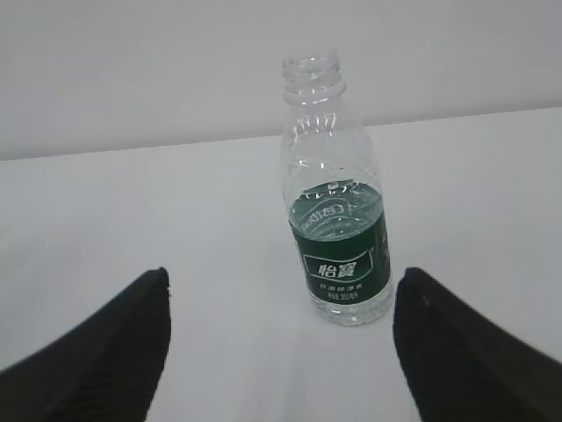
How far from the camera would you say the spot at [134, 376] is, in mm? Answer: 96mm.
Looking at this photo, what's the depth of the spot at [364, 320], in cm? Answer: 28.4cm.
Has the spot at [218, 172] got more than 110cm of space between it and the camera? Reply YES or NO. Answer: NO.
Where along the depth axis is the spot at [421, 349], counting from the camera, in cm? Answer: 10.1cm.
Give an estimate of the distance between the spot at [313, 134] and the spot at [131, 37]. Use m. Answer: 0.368m.
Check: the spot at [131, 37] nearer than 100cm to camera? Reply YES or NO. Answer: YES.
